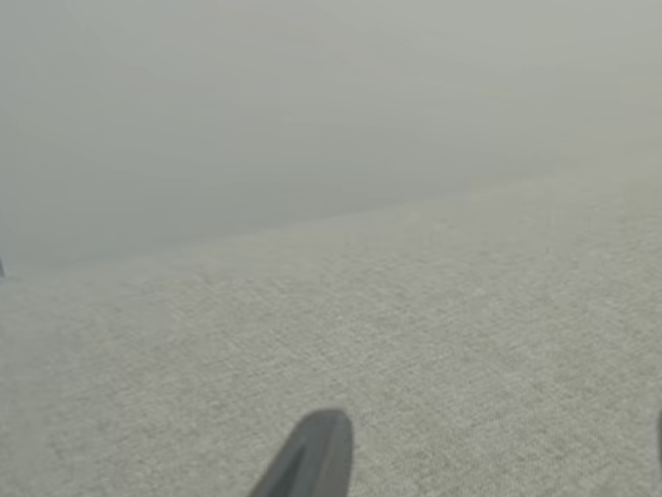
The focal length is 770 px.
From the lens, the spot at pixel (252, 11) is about 24 inches away.
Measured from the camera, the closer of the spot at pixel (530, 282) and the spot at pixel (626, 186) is the spot at pixel (530, 282).
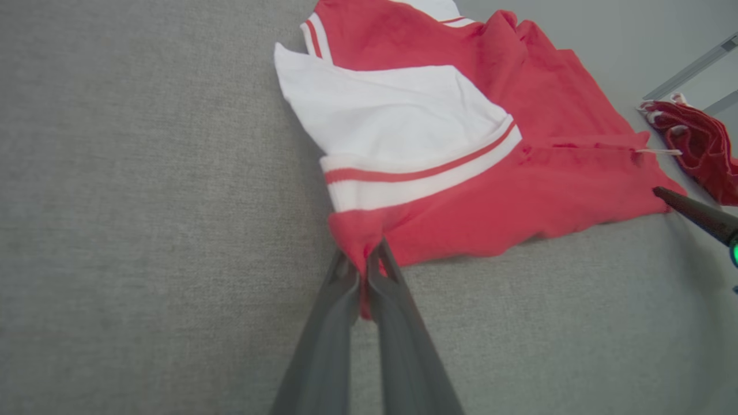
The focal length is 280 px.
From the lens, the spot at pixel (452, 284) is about 6 inches away.
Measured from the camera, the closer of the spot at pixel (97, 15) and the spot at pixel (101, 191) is the spot at pixel (101, 191).
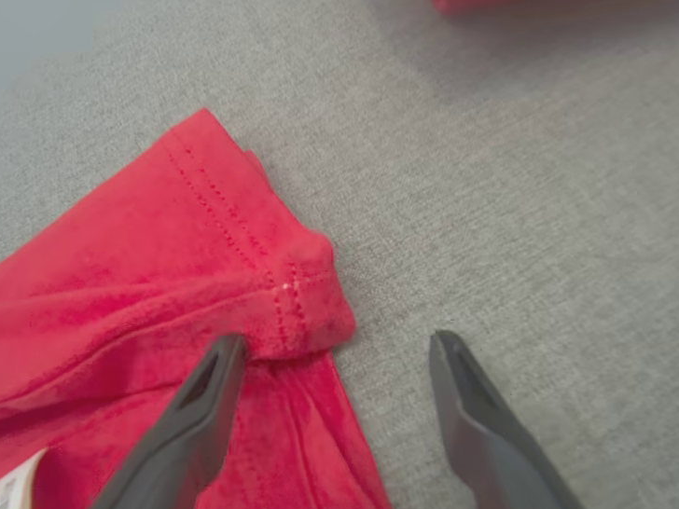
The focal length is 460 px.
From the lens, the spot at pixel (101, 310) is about 4 inches away.
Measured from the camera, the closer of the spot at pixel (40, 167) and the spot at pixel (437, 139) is the spot at pixel (437, 139).
